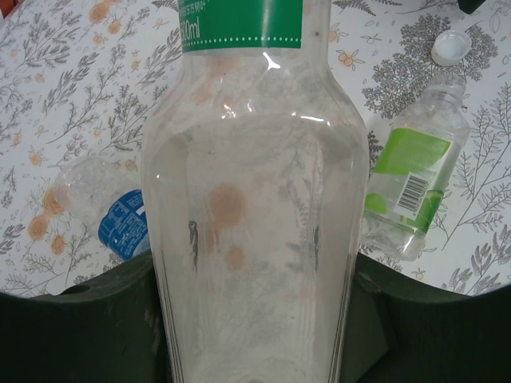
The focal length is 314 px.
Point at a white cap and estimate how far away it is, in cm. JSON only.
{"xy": [451, 48], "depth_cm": 30.0}
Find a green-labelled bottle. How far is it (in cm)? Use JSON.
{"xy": [411, 183], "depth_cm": 23.8}
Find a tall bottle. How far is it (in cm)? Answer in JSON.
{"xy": [256, 200], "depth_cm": 7.3}
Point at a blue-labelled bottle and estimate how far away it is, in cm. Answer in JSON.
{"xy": [121, 224], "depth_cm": 28.5}
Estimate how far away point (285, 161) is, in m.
0.072
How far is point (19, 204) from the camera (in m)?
0.395
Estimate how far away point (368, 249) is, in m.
0.288
